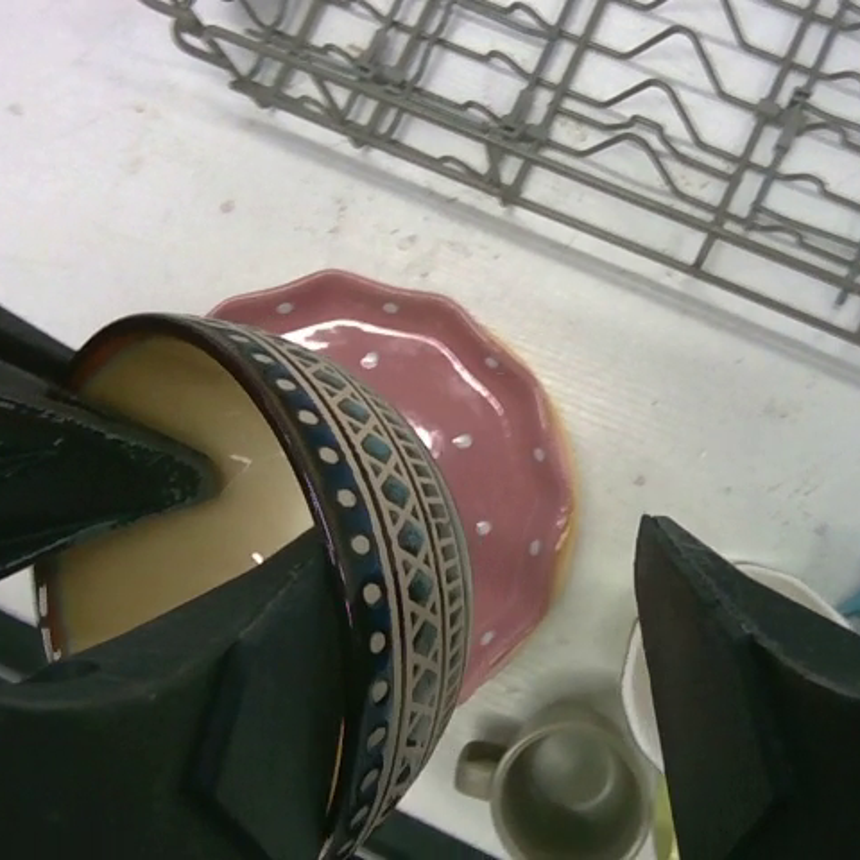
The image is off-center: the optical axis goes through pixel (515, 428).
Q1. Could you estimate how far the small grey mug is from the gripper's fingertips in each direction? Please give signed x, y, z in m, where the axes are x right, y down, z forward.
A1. (0.025, 0.146, 0.213)

